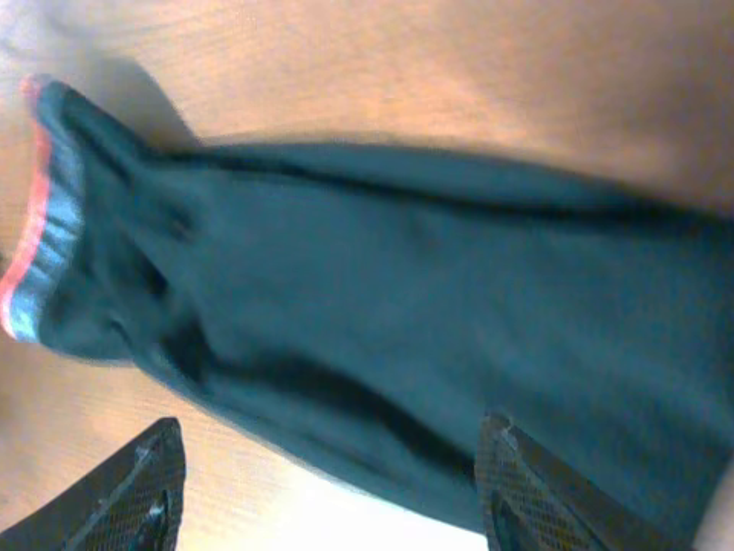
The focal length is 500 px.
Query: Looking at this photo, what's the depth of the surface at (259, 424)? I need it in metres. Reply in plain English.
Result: In camera coordinates, the surface at (259, 424) has a depth of 0.28 m.
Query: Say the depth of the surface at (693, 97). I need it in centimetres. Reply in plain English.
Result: From the lens, the surface at (693, 97) is about 22 cm away.
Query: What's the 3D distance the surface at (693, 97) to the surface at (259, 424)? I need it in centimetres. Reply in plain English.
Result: A string stretched from the surface at (693, 97) to the surface at (259, 424) would measure 26 cm.
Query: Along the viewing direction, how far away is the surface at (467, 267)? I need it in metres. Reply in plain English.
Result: In this image, the depth of the surface at (467, 267) is roughly 0.25 m.
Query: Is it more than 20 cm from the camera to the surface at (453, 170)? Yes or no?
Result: Yes.
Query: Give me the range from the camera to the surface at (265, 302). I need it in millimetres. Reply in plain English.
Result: In this image, the depth of the surface at (265, 302) is roughly 295 mm.
